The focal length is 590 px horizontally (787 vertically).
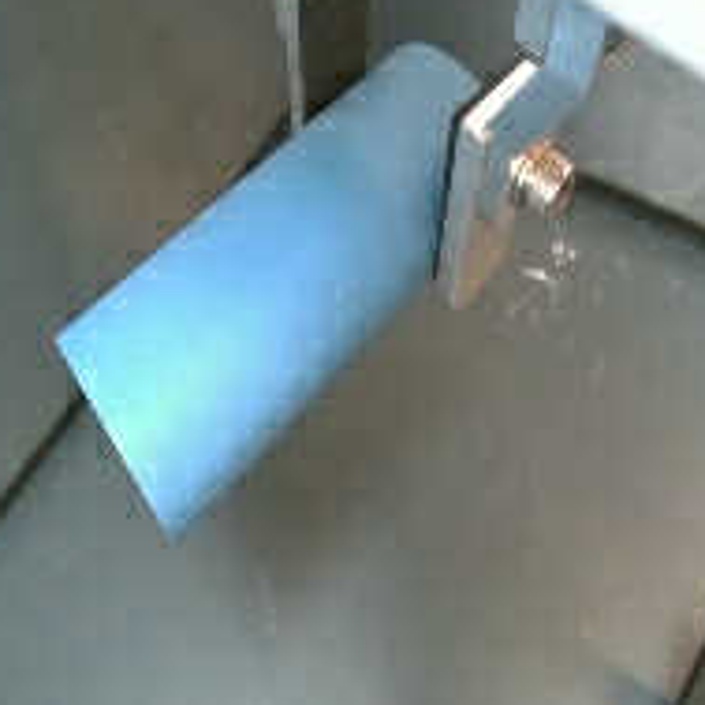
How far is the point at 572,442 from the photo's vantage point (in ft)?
0.677

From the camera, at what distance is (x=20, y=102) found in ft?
0.666

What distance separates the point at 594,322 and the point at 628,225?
43 millimetres

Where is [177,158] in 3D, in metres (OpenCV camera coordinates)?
(-0.073, -0.061, 0.240)

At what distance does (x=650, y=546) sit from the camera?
190 mm

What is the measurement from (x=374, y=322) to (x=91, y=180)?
5.40 inches

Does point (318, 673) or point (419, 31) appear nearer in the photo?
point (318, 673)

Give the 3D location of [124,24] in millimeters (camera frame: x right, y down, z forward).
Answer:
(-90, -98, 226)

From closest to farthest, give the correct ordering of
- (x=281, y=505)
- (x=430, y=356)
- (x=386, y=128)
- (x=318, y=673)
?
(x=386, y=128) < (x=318, y=673) < (x=281, y=505) < (x=430, y=356)

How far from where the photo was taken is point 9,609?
0.192 metres

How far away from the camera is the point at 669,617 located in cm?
18.1

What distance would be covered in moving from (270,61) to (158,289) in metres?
0.171

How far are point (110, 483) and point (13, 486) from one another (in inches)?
1.29

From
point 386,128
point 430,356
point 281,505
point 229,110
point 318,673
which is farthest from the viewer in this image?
point 229,110

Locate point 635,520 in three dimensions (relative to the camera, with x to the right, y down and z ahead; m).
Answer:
(0.094, 0.041, 0.194)

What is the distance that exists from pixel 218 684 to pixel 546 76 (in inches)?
6.11

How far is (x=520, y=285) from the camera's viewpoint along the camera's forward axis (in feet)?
0.772

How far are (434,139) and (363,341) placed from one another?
42mm

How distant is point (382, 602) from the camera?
0.614 feet

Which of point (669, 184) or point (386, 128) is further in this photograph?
point (669, 184)

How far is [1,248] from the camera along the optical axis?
0.655ft

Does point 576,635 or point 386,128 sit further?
point 576,635

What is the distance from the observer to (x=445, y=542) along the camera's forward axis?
194 mm
